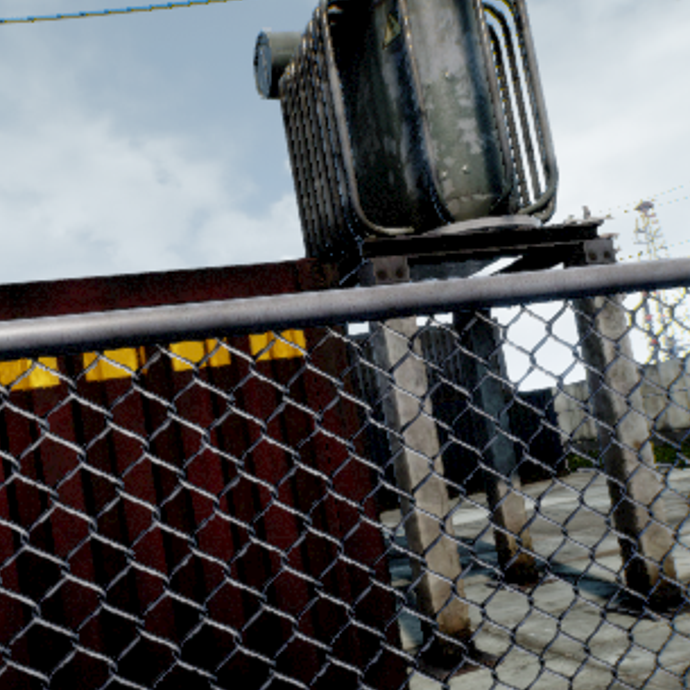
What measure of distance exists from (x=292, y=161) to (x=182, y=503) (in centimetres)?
553

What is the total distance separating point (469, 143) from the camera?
6945mm

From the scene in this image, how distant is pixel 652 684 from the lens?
16.1 feet

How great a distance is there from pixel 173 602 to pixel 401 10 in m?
5.49

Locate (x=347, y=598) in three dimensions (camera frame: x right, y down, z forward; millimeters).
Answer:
(7, 1406, 3886)

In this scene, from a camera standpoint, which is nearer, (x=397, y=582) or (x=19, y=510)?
(x=19, y=510)

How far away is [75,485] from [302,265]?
173 cm

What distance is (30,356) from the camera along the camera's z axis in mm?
1183

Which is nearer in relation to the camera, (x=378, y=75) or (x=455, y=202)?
(x=455, y=202)

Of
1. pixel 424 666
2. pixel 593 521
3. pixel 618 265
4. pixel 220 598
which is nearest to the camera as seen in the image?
pixel 618 265

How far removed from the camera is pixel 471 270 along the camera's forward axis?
8303 mm

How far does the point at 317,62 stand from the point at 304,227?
5.60 ft

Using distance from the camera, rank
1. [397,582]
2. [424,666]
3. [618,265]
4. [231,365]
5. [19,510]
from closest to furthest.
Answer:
1. [618,265]
2. [19,510]
3. [231,365]
4. [424,666]
5. [397,582]

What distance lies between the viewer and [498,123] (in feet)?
21.8

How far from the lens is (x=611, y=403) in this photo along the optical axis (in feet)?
22.6

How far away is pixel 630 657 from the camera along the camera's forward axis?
551 centimetres

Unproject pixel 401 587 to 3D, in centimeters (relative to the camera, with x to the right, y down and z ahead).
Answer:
(75, 330, 961)

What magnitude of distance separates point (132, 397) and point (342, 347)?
1.21 meters

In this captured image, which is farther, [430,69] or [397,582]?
[397,582]

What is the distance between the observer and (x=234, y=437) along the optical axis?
3875 millimetres

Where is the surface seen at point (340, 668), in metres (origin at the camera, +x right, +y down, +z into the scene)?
(-0.03, 1.78, 3.82)

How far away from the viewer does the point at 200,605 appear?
3.95 feet

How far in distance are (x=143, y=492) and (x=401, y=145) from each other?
470 cm
